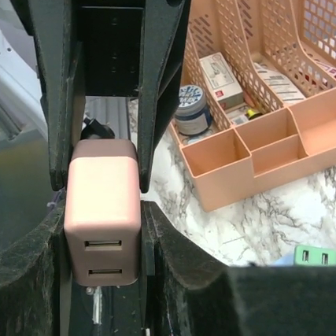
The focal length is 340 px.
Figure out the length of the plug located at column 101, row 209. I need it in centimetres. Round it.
Roughly 6cm.
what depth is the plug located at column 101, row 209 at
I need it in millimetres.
Roughly 109mm.
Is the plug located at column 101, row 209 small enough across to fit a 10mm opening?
No.
